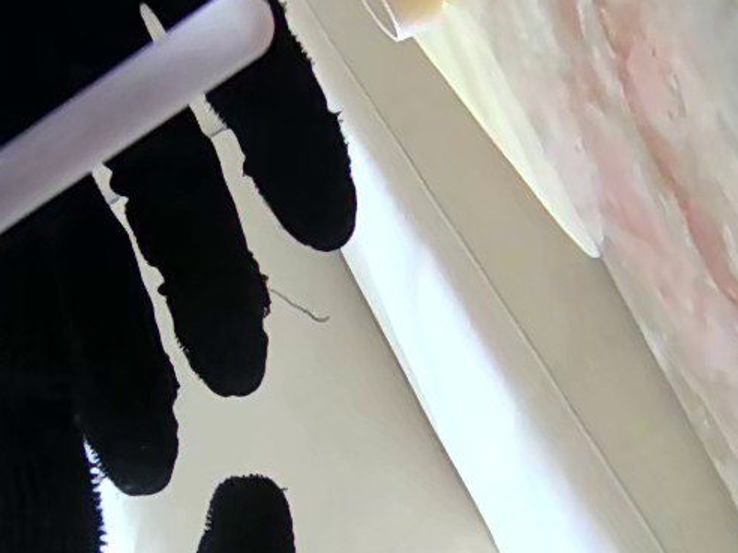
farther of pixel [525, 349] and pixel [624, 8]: pixel [525, 349]
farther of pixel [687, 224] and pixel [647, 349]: pixel [647, 349]
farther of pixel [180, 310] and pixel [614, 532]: pixel [614, 532]
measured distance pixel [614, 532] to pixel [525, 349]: 12.3 cm
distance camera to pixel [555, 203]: 60.5 cm
